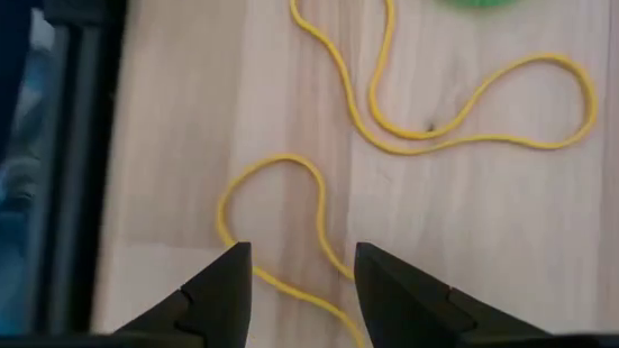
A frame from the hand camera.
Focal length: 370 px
how far is the black frame rail located at [73, 165] off the gripper line vertically in the hand cam
Tell me briefly.
Answer:
19 millimeters up.
Tell me the sideways offset of the black frame rail located at [73, 165] relative to the end effector. Tell me briefly.
Answer:
Best guess: 86 millimeters left.
Forward distance along the gripper's pointing direction, fingertips to the black frame rail located at [73, 165]? Tell me briefly.
Answer:
36 millimeters in the pointing direction.
